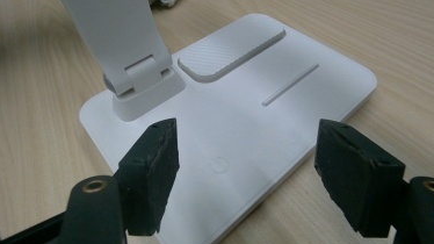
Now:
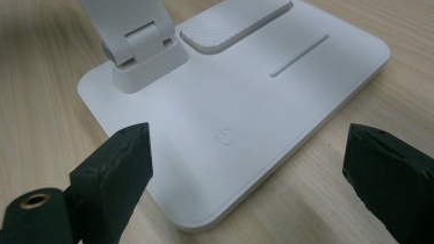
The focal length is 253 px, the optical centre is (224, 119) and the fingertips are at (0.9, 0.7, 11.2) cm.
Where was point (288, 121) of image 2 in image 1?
[278, 150]
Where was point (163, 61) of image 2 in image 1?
[160, 89]
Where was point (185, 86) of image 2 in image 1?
[181, 114]
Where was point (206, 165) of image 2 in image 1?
[200, 192]
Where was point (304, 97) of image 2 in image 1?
[294, 125]
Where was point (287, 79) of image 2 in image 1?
[278, 108]
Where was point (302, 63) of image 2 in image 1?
[293, 92]
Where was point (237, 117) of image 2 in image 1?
[230, 146]
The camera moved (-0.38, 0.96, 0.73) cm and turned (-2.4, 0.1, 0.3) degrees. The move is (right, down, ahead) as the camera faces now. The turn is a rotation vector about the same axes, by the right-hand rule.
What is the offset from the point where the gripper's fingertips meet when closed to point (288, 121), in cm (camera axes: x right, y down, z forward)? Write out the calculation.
Match in image 1: (278, 150)
Lens distortion: small
Without the rotation = (278, 150) rotated by (2.4, -0.1, -0.3) degrees = (277, 139)
Shift in y = 139 − 121 = 18 px
Pixels from centre = 139 − 119 = 20 px
Depth = (focal length × move down − pixels from centre × move ahead) ÷ shift = (253 × 0.96 − 20 × 0.73) ÷ 18 = (242.88 − 14.6) ÷ 18 = 228.28 ÷ 18 = 12.7 cm
Right of the camera = (x − centre x) × depth ÷ focal length = (288 − 224) × 12.7 ÷ 253 = 3.2 cm
Down from the camera = (y − centre y) × depth ÷ focal length = (121 − 119) × 12.7 ÷ 253 = 0.1 cm
From the fingertips = (right, down, depth) − fingertips = (3.2, 0.1, 12.7) − (0.9, 0.7, 11.2) = (2.3, -0.6, 1.5) cm
Is that point where the fingertips would close? no
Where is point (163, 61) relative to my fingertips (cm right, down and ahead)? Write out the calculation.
Match in image 1: (160, 89)
Lens distortion: small
Without the rotation = (160, 89) rotated by (2.4, -0.1, -0.3) degrees = (159, 79)
Shift in y = 79 − 61 = 18 px
Pixels from centre = 79 − 119 = -40 px
Depth = (focal length × move down − pixels from centre × move ahead) ÷ shift = (253 × 0.96 − (-40) × 0.73) ÷ 18 = (242.88 − (-29.2)) ÷ 18 = 272.08 ÷ 18 = 15.1 cm
Right of the camera = (x − centre x) × depth ÷ focal length = (163 − 224) × 15.1 ÷ 253 = -3.6 cm
Down from the camera = (y − centre y) × depth ÷ focal length = (61 − 119) × 15.1 ÷ 253 = -3.5 cm
From the fingertips = (right, down, depth) − fingertips = (-3.6, -3.5, 15.1) − (0.9, 0.7, 11.2) = (-4.5, -4.2, 3.9) cm
Is that point where the fingertips would close? no
